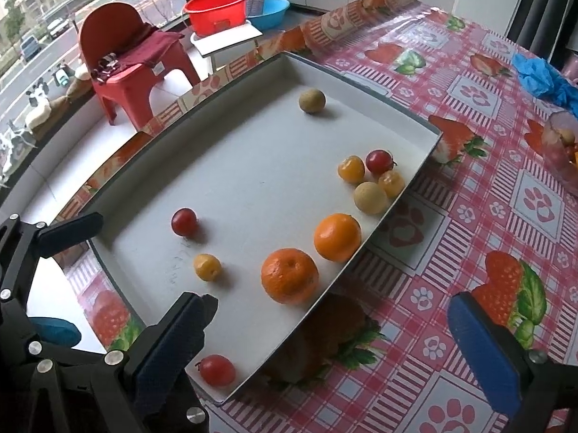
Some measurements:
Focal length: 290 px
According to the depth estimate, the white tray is 23 centimeters from the camera.
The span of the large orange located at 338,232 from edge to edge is 3 centimeters.
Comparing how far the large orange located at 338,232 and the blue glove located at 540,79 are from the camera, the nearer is the large orange.
